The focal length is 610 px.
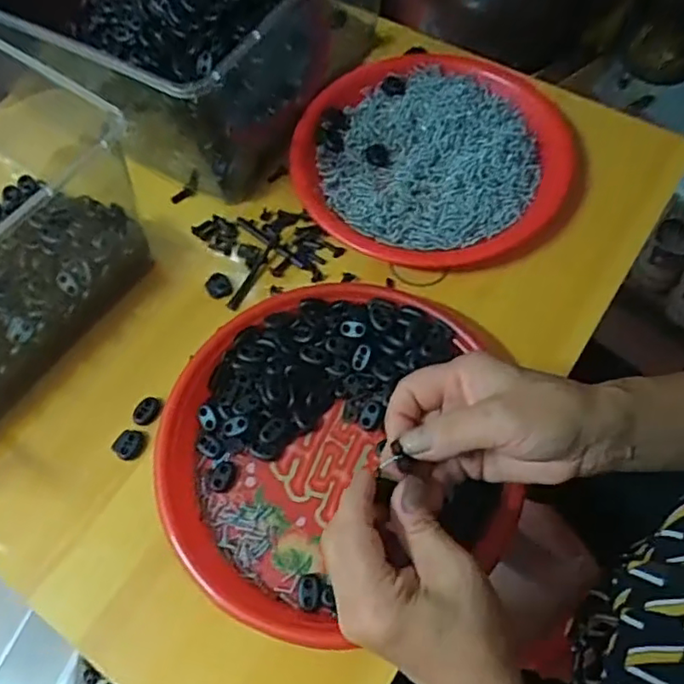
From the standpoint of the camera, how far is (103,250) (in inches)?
18.01

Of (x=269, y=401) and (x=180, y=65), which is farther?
(x=180, y=65)

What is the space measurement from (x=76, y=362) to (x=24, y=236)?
119 mm

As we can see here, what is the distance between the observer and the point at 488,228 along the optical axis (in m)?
0.498

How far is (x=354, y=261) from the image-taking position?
48.8 cm

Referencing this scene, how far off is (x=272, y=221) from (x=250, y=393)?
0.540 ft

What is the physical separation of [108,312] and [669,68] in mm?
1330

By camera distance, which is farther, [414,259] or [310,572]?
[414,259]

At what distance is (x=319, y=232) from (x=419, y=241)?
0.084 metres

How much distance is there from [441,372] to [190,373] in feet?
0.637

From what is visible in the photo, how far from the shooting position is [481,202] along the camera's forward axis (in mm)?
505

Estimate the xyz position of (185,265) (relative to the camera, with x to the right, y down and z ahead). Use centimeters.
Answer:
(-13.0, -6.4, 50.8)

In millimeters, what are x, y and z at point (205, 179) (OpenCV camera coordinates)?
(-114, -136, 511)

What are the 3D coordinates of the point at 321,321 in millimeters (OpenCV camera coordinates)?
(-15, -15, 449)

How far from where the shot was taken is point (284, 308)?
45.8cm

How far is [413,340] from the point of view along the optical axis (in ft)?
1.421

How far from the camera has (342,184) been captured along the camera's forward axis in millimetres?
532

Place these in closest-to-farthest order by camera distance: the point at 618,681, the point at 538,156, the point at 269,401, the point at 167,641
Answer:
the point at 618,681 → the point at 167,641 → the point at 269,401 → the point at 538,156

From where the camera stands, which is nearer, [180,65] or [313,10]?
[180,65]

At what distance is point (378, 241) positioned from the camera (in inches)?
19.33

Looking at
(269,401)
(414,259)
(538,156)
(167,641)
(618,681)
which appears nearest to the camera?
(618,681)

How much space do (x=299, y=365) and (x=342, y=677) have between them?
0.655 ft

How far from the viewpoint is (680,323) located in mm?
967
